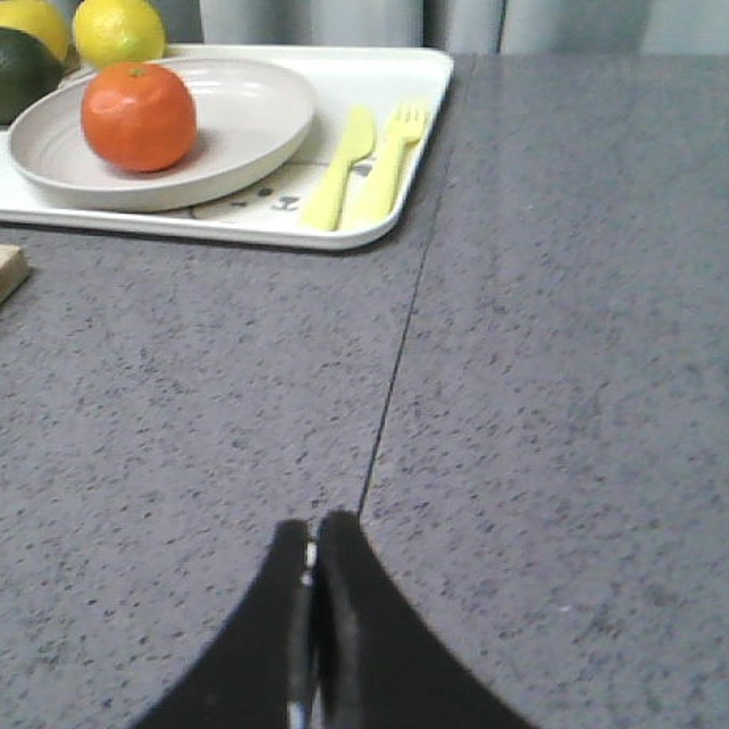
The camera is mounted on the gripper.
If someone blew on the orange at <138, 114> from the side facing away from the middle of the photo, which way would it drift in the image, right or left?
right

Where would you grab the plate at <255, 103>, its right or left side, to pull it in toward the middle of the image?
right

